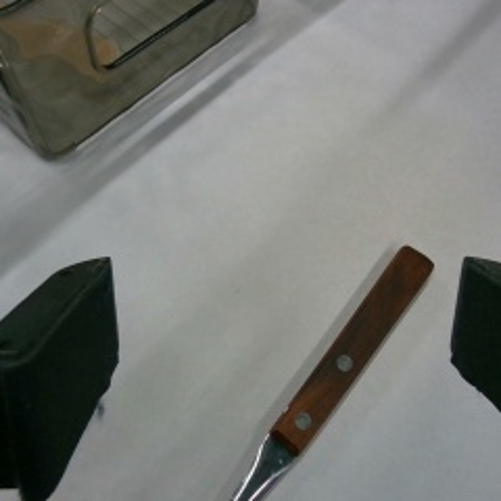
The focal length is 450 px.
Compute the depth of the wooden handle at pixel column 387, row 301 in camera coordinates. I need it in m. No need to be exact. 0.19m
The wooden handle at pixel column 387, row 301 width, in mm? 15mm
